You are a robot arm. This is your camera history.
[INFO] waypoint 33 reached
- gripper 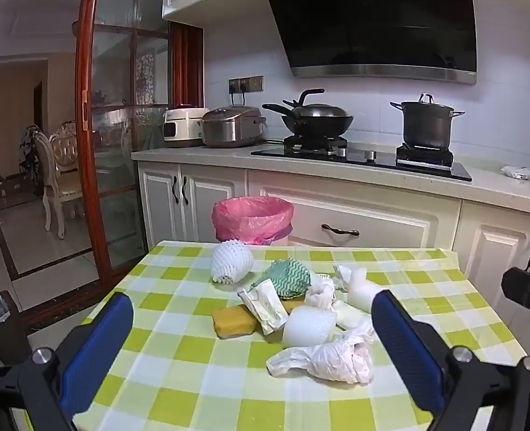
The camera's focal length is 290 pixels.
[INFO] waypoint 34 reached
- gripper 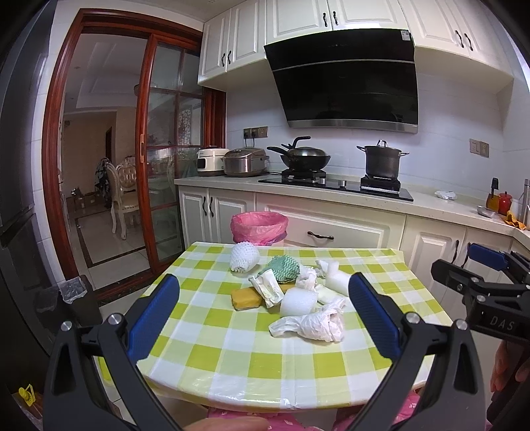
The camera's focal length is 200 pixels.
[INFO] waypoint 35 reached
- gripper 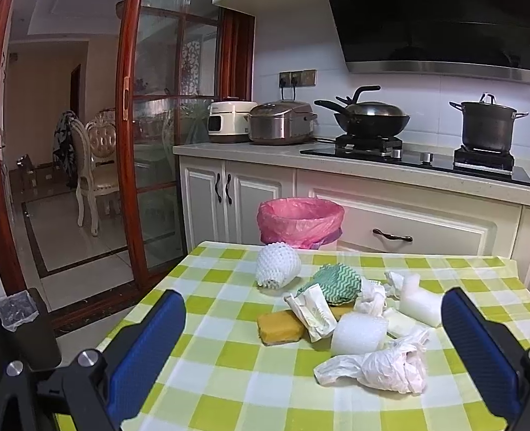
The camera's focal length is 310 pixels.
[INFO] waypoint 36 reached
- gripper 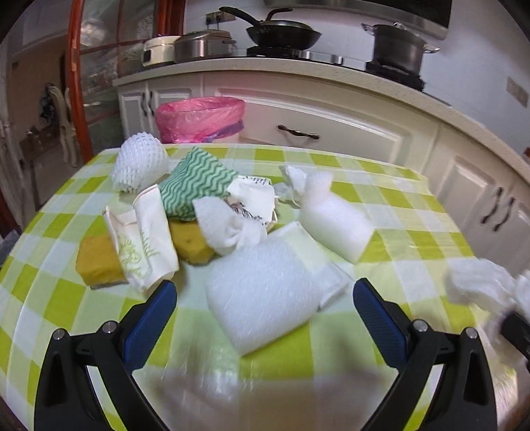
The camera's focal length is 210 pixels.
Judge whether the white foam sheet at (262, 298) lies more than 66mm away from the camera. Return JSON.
{"value": true}
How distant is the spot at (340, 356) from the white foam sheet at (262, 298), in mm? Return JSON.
{"value_mm": 88}
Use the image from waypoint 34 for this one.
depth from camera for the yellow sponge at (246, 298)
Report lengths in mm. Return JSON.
{"value_mm": 437}
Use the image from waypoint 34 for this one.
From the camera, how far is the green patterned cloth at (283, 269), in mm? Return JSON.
{"value_mm": 487}
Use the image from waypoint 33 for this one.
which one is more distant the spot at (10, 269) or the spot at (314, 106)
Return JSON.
{"value": "spot at (10, 269)"}
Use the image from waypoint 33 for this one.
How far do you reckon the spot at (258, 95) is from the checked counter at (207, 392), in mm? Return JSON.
{"value_mm": 1575}
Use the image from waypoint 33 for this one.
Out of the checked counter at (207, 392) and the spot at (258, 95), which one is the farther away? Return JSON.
{"value": "spot at (258, 95)"}
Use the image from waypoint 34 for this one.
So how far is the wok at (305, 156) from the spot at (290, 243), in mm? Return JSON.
{"value_mm": 468}
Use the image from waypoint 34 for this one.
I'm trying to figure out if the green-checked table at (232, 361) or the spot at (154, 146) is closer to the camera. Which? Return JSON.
{"value": "green-checked table at (232, 361)"}
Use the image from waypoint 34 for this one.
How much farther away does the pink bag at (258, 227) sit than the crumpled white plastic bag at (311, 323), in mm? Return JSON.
{"value_mm": 458}
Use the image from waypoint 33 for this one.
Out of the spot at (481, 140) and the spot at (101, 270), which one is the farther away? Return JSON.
{"value": "spot at (101, 270)"}
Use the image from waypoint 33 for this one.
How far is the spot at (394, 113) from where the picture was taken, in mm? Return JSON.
{"value_mm": 1215}
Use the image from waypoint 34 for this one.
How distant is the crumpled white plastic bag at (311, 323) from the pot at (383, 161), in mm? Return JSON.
{"value_mm": 853}
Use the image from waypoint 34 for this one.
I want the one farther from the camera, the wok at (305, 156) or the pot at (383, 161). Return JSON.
{"value": "wok"}
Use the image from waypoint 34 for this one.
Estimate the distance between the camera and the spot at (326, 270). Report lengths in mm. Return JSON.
{"value_mm": 548}
